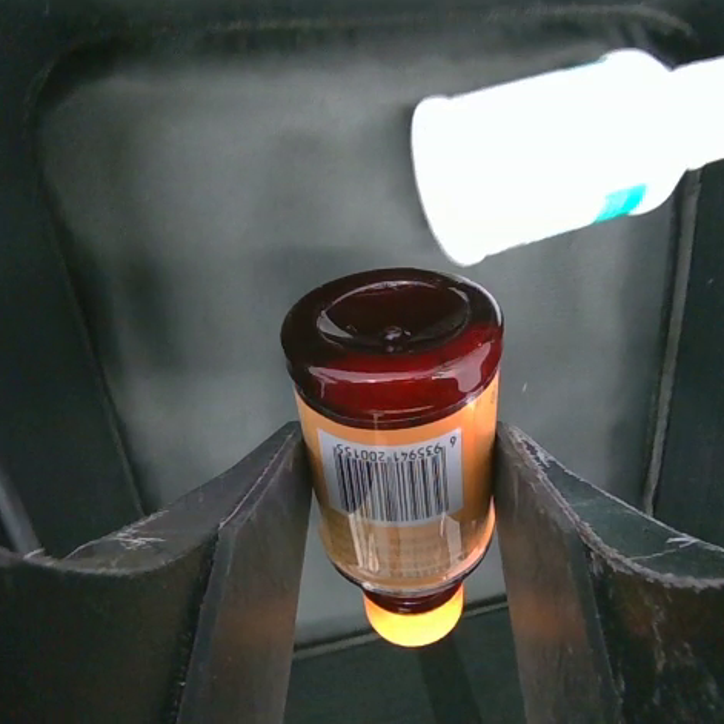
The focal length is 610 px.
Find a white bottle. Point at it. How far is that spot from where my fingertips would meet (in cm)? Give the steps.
Where the fingertips would meet: at (403, 437), depth ≈ 14.9 cm
White bottle: at (524, 162), depth ≈ 15.5 cm
Forward = object depth − fingertip depth = 15.5 − 14.9 = 0.6 cm
Right of the fingertips ≈ 3.1 cm
Down from the fingertips ≈ -7.0 cm
Distance = √(forward² + right² + down²) = √(0.6² + 3.1² + (-7.0)²) = 7.7 cm
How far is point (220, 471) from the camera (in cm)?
21.7
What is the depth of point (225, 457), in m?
0.215
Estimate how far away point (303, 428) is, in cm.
12.6
